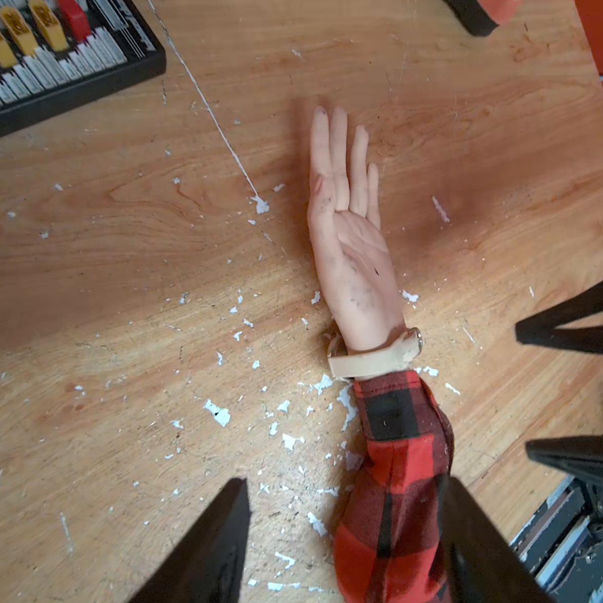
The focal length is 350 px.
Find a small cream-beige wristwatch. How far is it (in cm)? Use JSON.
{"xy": [365, 365], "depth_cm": 24.1}
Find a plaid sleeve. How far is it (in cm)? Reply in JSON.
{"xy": [386, 541], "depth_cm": 22.0}
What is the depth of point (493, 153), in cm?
37.8
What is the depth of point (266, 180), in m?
0.261
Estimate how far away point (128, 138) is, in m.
0.224
